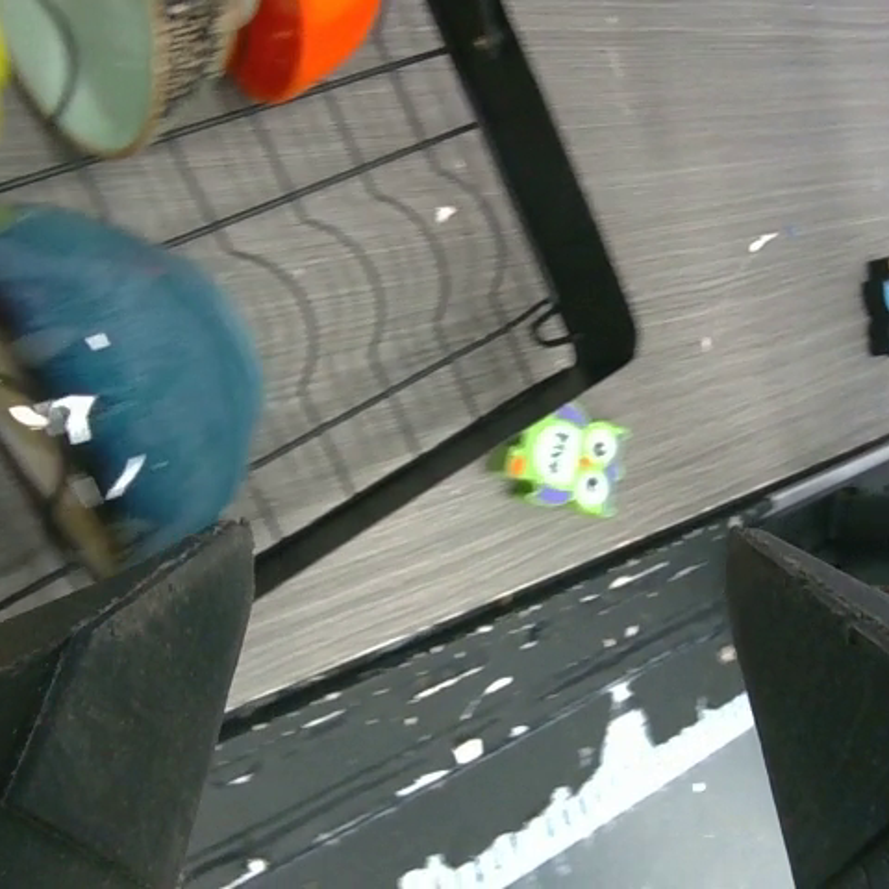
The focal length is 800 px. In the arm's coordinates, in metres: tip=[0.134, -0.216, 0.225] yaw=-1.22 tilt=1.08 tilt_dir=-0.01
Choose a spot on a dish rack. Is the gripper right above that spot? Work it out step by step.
Dish rack: pixel (376, 204)
Spot straight below the gripper: (204, 538)
Gap right in the picture ≈ 0.070 m
Gap up in the picture ≈ 0.154 m
Picture right, in the arm's axes = (cos(yaw), sin(yaw)) = (cos(-1.22), sin(-1.22)) = (0.344, -0.939)
Picture up, in the arm's axes = (-sin(yaw), cos(yaw)) = (0.939, 0.344)
Move = gap right × picture right + gap up × picture up = 0.070 × (0.344, -0.939) + 0.154 × (0.939, 0.344) = (0.169, -0.013) m
New position = tip + move = (0.134, -0.216) + (0.169, -0.013) = (0.303, -0.229) m
Length of the move = √(0.169² + (-0.013)²) = 0.169 m
Lined up (within 0.02 m)? 0.169 ≥ 0.02, so no
